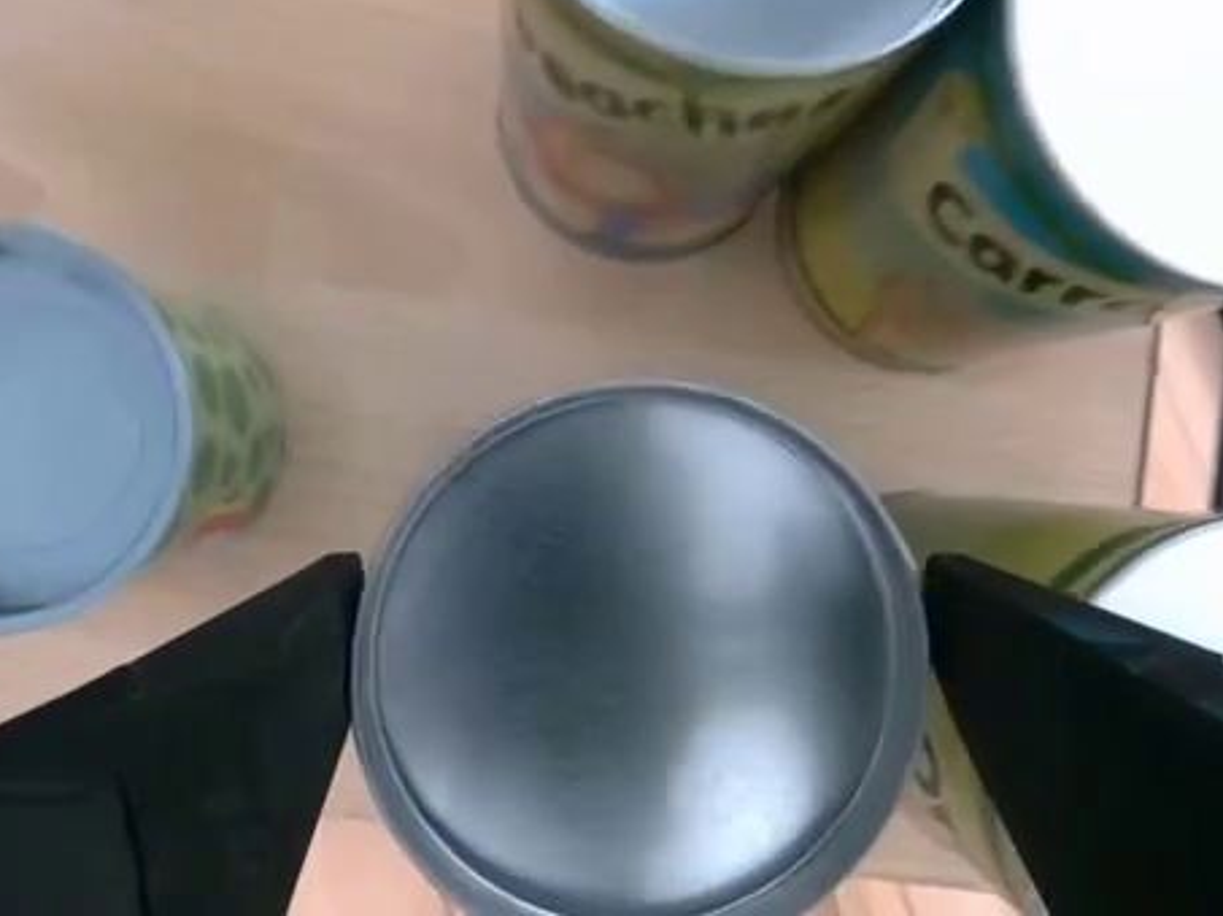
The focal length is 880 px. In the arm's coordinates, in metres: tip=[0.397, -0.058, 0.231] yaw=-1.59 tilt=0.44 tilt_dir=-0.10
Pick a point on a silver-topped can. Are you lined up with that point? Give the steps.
Silver-topped can: at (635, 649)
Spot straight below the gripper: (654, 585)
Error right in the picture ≈ -0.004 m
Error up in the picture ≈ -0.006 m
Picture right, in the arm's axes = (cos(yaw), sin(yaw)) = (cos(-1.59), sin(-1.59)) = (-0.019, -1.000)
Picture up, in the arm's axes = (-sin(yaw), cos(yaw)) = (1.000, -0.019)
Move = error right × picture right + error up × picture up = -0.004 × (-0.019, -1.000) + (-0.006) × (1.000, -0.019) = (-0.006, 0.004) m
Target = tip + move = (0.397, -0.058) + (-0.006, 0.004) = (0.391, -0.054) m
Length of the move = √((-0.006)² + 0.004²) = 0.007 m
Lined up (within 0.02 m)? 0.007 < 0.02, so yes
